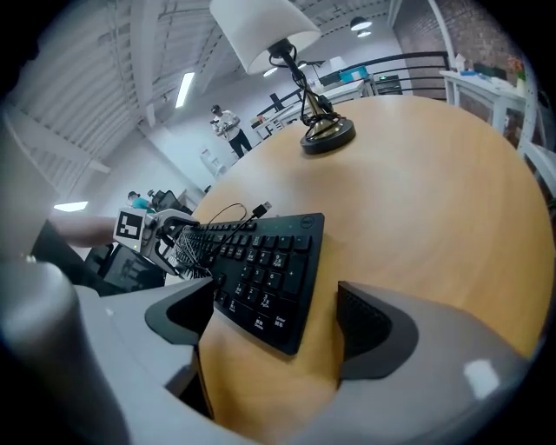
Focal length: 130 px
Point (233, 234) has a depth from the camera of 7.1 in.
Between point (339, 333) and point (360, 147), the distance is 10.5 in.
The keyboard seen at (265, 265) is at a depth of 5.0 in.
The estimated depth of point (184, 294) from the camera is 2.7 in.
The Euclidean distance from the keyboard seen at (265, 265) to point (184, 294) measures 3.0 in.
